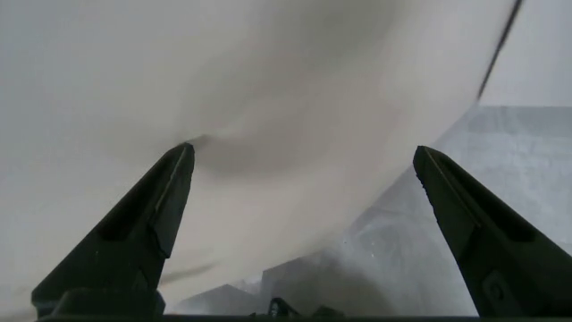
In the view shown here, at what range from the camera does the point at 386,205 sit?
2.205 feet

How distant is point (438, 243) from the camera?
23.67 inches

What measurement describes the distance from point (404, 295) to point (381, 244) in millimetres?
111

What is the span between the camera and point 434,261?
0.601 meters

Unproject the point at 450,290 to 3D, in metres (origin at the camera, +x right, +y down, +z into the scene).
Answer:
(0.332, 0.259, 0.577)

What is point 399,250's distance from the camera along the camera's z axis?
2.089ft

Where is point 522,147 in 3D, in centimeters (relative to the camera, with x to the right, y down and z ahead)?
(47.3, -2.6, 57.5)

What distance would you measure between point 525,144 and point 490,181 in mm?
95

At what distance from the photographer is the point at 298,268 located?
739 millimetres

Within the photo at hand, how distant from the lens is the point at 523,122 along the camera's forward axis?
579 millimetres

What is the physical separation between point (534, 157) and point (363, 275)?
0.419 metres

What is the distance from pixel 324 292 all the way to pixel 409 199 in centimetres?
29.5

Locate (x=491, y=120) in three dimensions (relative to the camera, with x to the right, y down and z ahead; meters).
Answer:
(0.431, -0.083, 0.604)

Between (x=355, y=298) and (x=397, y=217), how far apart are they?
0.205 m

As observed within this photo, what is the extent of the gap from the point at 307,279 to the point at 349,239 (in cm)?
14.5

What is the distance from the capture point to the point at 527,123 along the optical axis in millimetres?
575

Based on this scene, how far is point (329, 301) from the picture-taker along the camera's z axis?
68.2 cm

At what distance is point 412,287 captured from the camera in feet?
2.000
